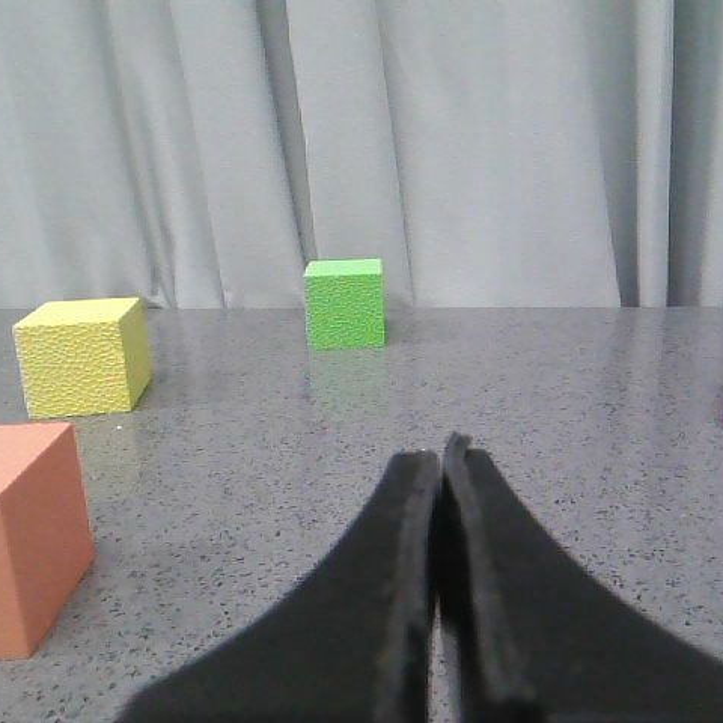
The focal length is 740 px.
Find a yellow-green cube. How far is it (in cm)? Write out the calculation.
Location: (83, 350)
Endpoints: (19, 363), (148, 350)
Size in pixels = √((148 − 19)² + (363 − 350)²) = 130 px
True size ≈ 8.1 cm
Distance = focal length × true size ÷ size in pixels = 740 × 8.1 ÷ 130 = 46.1 cm
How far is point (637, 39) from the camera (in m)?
0.64
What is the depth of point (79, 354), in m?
0.46
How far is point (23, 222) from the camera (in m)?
0.72
